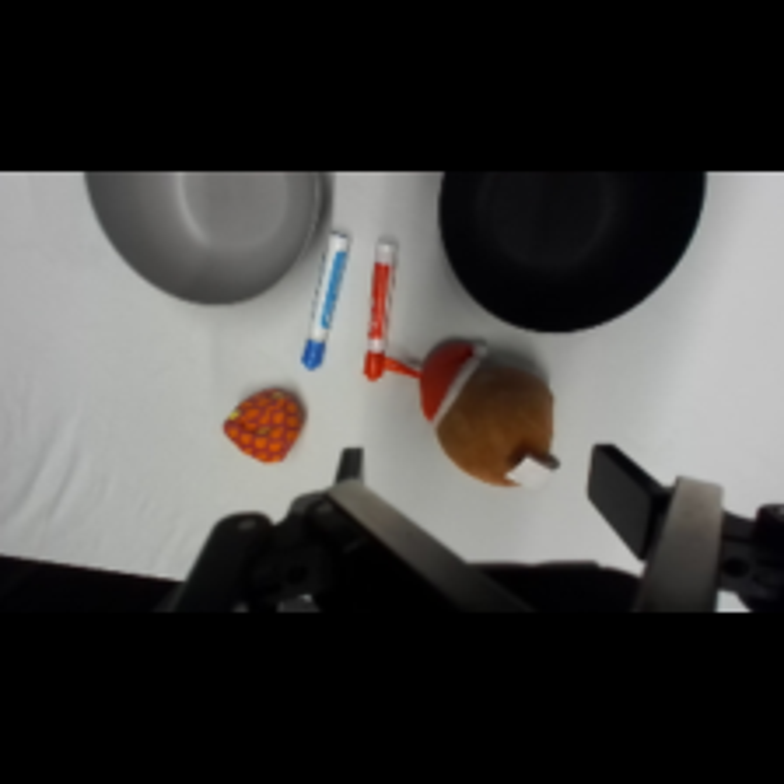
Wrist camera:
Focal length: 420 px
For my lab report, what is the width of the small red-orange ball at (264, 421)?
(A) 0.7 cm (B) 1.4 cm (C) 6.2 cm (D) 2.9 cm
C
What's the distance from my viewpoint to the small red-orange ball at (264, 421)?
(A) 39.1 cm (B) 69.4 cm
A
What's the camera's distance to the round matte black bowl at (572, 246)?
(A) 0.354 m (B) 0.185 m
A
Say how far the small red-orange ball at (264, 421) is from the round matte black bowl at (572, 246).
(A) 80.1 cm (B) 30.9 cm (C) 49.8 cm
B
